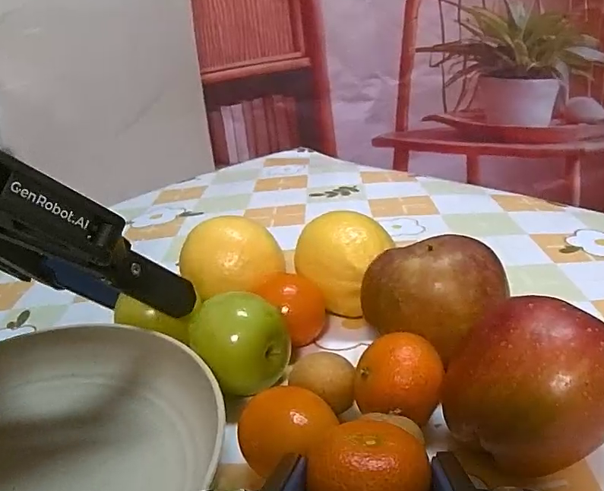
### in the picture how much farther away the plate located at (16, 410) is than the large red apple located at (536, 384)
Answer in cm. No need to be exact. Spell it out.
Nine centimetres.

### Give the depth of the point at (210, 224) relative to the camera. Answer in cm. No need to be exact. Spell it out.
Thirty-two centimetres.

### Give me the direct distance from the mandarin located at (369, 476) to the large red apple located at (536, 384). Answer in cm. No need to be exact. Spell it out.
Seven centimetres.

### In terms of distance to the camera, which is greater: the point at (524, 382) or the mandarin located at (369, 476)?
The point at (524, 382).

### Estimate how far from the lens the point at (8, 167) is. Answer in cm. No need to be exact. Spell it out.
Eighteen centimetres.

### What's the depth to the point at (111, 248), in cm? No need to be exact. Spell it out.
Twenty-one centimetres.

